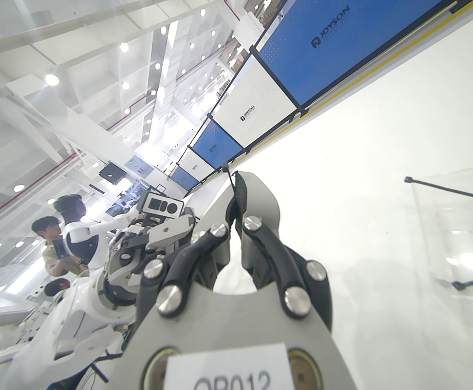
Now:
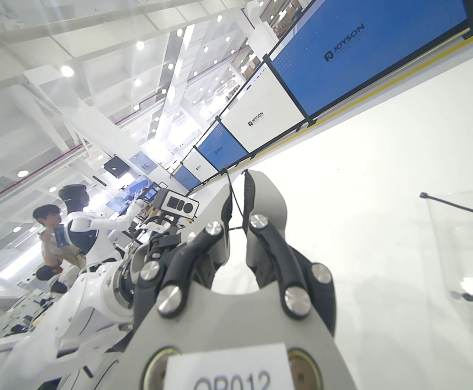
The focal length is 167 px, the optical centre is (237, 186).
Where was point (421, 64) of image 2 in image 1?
[410, 43]
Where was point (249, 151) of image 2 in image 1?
[244, 146]
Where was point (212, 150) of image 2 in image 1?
[207, 149]
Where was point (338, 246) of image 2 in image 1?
[327, 237]
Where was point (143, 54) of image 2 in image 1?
[128, 55]
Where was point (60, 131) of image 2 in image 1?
[51, 142]
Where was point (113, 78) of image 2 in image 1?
[100, 83]
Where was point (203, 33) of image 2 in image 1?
[188, 28]
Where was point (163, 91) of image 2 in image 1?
[152, 92]
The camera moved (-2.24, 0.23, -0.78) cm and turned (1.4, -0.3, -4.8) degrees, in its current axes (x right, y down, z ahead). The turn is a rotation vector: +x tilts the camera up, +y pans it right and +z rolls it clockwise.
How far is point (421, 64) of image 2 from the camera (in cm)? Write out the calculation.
Same point in image 1: (410, 43)
Lens distortion: small
With the camera's turn undone = (410, 43) rotated by (-1.4, 0.3, 4.8) degrees = (420, 64)
Parallax in x = 420 − 421 = -1 px, too small to triangulate
Estimated depth ≈ 147.3 cm
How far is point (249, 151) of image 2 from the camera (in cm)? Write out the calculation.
Same point in image 1: (244, 146)
Lens distortion: small
With the camera's turn undone = (244, 146) rotated by (-1.4, 0.3, 4.8) degrees = (248, 151)
Parallax in x = 248 − 249 = -1 px, too small to triangulate
Estimated depth ≈ 333.5 cm
